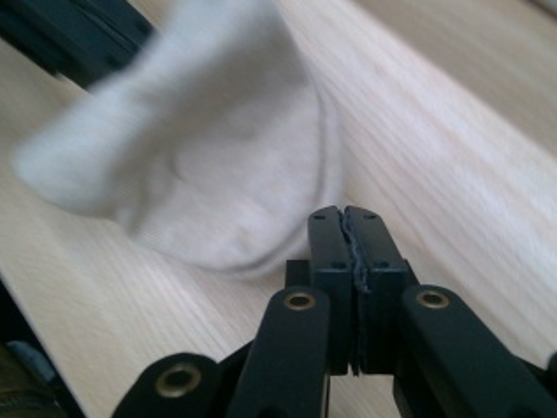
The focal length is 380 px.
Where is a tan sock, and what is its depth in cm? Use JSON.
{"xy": [187, 187], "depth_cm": 12.1}
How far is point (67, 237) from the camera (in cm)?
14.4
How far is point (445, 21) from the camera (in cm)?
15.1
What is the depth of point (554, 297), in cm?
12.0
